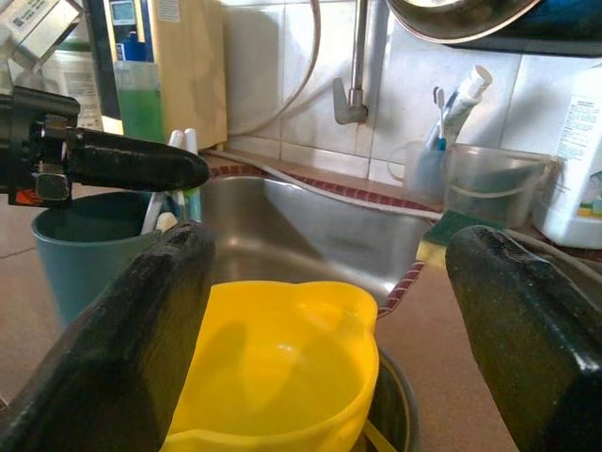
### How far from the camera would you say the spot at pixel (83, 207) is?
23.7 cm

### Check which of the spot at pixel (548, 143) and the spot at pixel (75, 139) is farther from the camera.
the spot at pixel (548, 143)

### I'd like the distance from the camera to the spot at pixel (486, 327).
8.0 cm

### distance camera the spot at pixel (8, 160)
18.8 cm

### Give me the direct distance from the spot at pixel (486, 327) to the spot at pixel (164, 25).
66.7 cm

